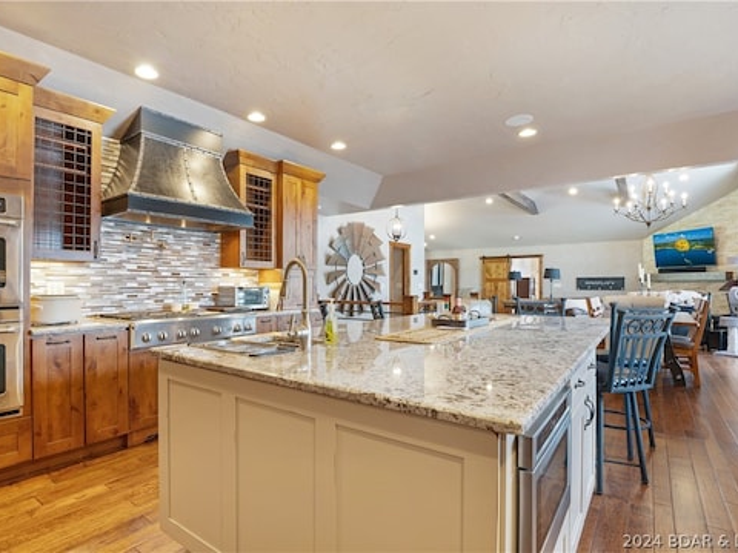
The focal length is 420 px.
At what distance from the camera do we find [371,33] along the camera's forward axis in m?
2.36

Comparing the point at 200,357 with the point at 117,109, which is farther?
the point at 117,109

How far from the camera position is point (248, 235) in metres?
3.95

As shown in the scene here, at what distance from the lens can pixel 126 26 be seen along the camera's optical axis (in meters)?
2.18

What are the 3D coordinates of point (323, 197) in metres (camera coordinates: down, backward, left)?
(-0.99, -5.29, 0.59)

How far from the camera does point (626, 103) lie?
137 inches

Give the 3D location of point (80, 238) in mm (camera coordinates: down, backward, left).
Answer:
(-256, -2693, 1960)

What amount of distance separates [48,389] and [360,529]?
2131 mm

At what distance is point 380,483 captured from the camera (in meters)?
1.12

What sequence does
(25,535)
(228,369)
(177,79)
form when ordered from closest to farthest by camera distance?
(228,369)
(25,535)
(177,79)

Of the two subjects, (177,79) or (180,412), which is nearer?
(180,412)

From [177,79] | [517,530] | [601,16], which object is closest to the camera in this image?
[517,530]

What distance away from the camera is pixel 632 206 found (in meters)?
9.00

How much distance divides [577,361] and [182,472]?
1.54 meters

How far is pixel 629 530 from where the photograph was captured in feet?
6.88

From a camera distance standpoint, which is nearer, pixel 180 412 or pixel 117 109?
pixel 180 412

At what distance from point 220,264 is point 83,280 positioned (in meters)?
1.23

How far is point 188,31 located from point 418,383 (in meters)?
2.25

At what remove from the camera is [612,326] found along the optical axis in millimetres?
2445

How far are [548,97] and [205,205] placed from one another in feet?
8.91

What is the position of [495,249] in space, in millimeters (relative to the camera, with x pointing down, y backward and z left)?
(-871, -14245, -4018)

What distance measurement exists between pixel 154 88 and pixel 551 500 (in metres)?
3.25

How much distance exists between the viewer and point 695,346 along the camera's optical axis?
493cm
